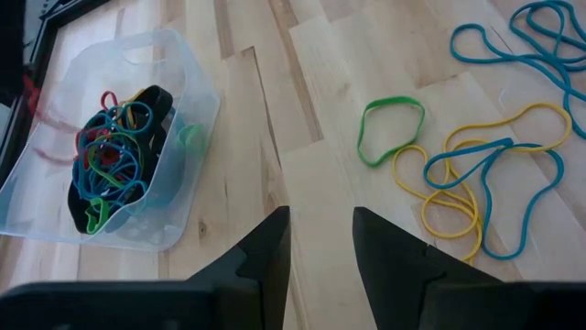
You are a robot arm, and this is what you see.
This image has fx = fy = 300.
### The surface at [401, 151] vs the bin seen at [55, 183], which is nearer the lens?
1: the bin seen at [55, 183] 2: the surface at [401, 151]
2

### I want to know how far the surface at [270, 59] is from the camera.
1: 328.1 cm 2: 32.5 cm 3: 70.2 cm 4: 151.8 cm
2

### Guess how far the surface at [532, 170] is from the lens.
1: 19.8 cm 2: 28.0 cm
1

